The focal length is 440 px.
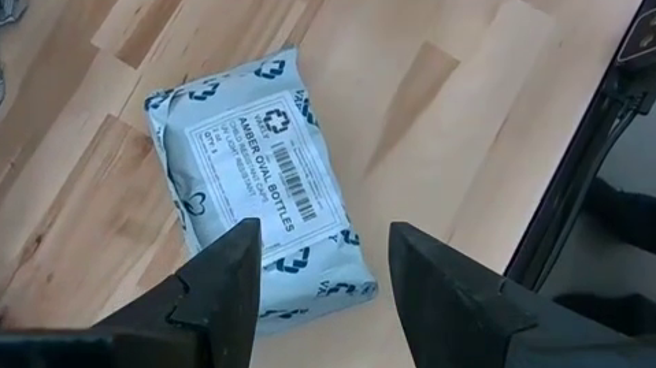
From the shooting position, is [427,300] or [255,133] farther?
[255,133]

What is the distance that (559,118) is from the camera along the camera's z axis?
353 millimetres

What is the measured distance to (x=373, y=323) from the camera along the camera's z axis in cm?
32.8

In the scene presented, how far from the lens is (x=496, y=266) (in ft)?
1.11

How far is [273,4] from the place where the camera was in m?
0.34

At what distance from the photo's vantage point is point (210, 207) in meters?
0.28

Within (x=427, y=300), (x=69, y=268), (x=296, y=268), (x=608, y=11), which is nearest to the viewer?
(x=427, y=300)

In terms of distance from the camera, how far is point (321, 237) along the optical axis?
0.29 m

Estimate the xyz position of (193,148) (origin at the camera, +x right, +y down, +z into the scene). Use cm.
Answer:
(-8.7, -2.3, 28.1)

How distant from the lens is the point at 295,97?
30.0 cm

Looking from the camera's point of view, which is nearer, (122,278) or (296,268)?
(296,268)

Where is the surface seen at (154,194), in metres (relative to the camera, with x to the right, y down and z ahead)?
(-0.130, 0.008, 0.321)

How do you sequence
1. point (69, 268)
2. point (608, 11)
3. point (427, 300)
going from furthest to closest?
point (608, 11), point (69, 268), point (427, 300)

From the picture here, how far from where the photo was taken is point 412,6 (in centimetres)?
35.1

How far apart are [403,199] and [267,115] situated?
12.0cm

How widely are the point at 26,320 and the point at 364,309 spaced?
246mm

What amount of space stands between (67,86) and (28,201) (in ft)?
0.30

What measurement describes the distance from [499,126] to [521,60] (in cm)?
5.6

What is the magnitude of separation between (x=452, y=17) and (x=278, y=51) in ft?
0.47

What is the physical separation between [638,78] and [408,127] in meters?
0.17

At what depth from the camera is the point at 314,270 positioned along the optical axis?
28.5cm

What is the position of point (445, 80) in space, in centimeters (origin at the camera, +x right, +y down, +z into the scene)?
(9.0, -8.1, 34.8)

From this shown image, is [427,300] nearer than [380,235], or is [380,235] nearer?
[427,300]
